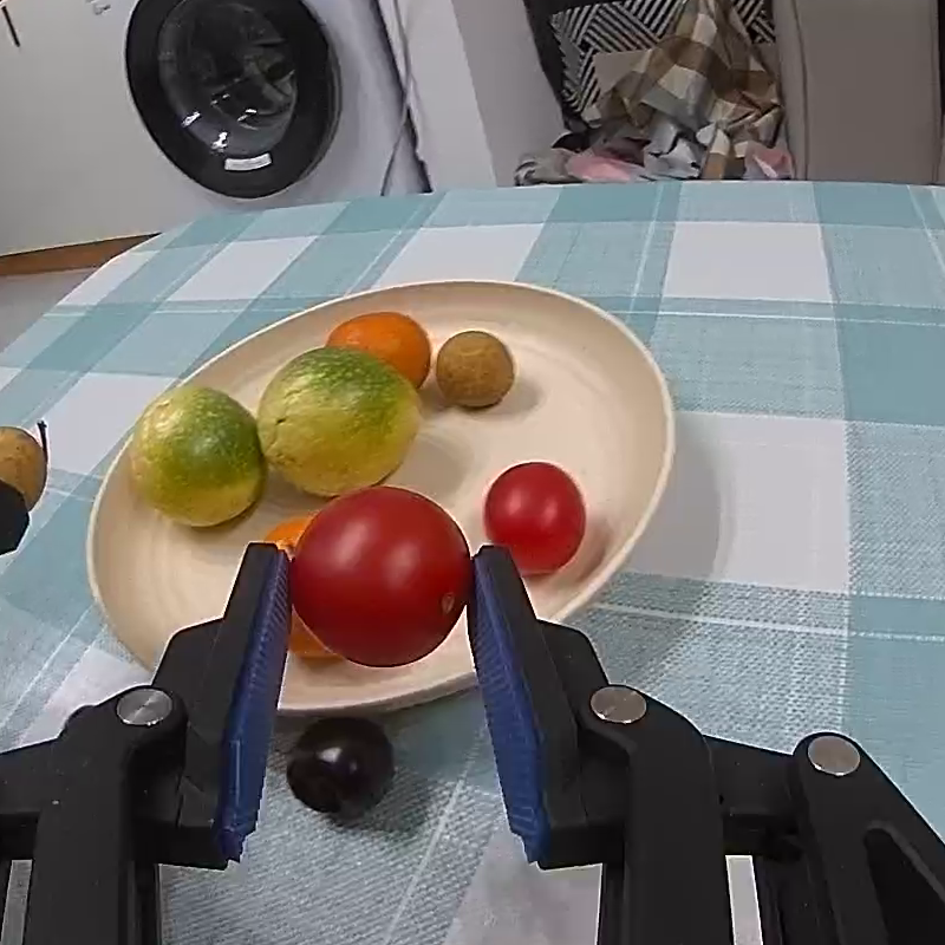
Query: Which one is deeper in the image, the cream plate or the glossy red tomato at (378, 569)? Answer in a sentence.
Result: Checking the glossy red tomato at (378, 569) against the cream plate, the farther from the camera turns out to be the cream plate.
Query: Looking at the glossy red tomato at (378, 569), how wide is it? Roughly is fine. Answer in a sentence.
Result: To fit around the glossy red tomato at (378, 569), the fingers should spread 29 millimetres.
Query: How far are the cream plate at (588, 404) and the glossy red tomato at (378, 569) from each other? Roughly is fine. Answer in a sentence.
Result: The direct distance between the cream plate at (588, 404) and the glossy red tomato at (378, 569) works out to 155 millimetres.
